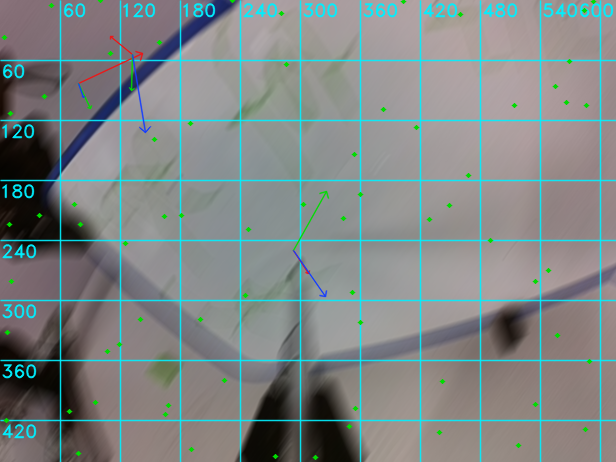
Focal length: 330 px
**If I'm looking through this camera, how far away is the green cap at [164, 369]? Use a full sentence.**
The distance between the lens and the green cap at [164, 369] is 33.1 centimeters.

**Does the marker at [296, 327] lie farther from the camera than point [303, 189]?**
nope

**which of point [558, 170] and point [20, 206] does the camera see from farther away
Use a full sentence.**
Of point [558, 170] and point [20, 206], the more distant from the viewpoint is point [20, 206].

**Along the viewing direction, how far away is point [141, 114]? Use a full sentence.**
The depth at point [141, 114] is 11.8 centimeters.

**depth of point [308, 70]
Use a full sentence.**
The z-distance from the camera to point [308, 70] is 10.5 centimeters.

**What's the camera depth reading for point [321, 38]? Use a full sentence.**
The range from the camera to point [321, 38] is 9.7 centimeters.

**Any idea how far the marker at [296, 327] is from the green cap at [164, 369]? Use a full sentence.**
The Euclidean distance from the marker at [296, 327] to the green cap at [164, 369] measures 29.4 centimeters.

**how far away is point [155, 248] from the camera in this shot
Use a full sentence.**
The z-distance from the camera to point [155, 248] is 16.8 centimeters.

